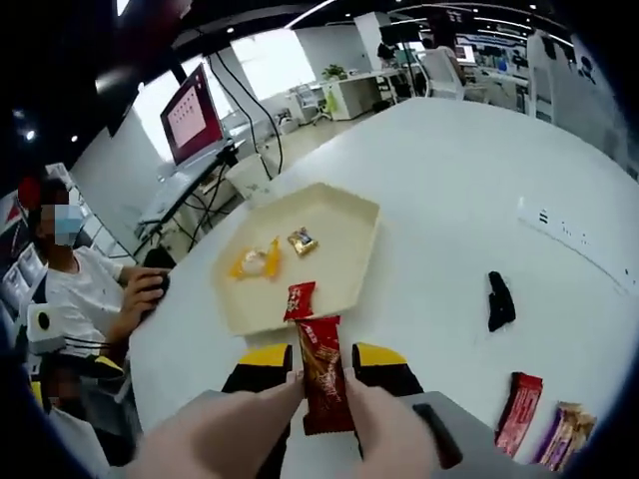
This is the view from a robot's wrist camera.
- which one is more distant the yellow-wrapped sweet seen at x=258, y=261 or the red snack bar seen at x=321, y=374
= yellow-wrapped sweet
- In three-dimensional space, how far apart are the cream hexagonal tray seen at x=343, y=226 and the red packet seen at x=300, y=299 (cm)? Roughly is fine. Number only.
= 11
- What is the depth value of the small gold candy seen at x=303, y=240 (cm)? Roughly is fine. Number only.
= 25
- how far between the yellow-wrapped sweet seen at x=258, y=261 and the small gold candy seen at x=303, y=240
Measure in cm. Roughly is fine. Number only.
= 6
- Does the gap between the lens and the red packet seen at x=300, y=299 exceed 10 cm?
= Yes
- Identify whichever of the surface at x=404, y=348 and the cream hexagonal tray seen at x=343, y=226 lies farther from the camera.
= cream hexagonal tray seen at x=343, y=226
- Which one is more distant from the lens: the surface at x=370, y=173 or the surface at x=170, y=191?
= surface at x=170, y=191
